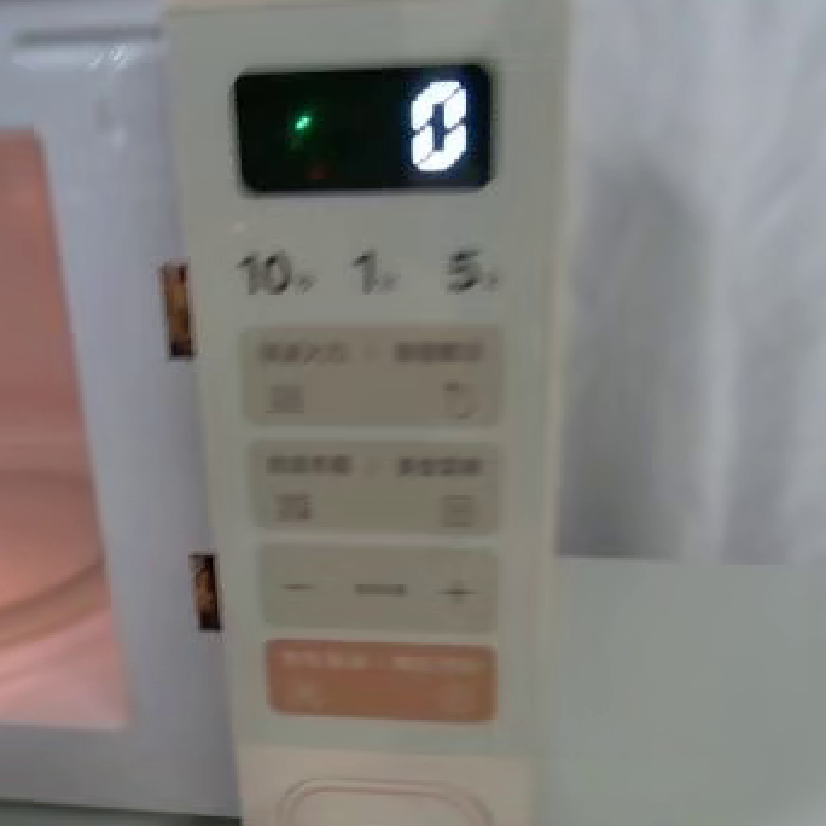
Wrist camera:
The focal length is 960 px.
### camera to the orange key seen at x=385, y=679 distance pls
24.4cm

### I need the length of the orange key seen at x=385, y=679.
5.8cm

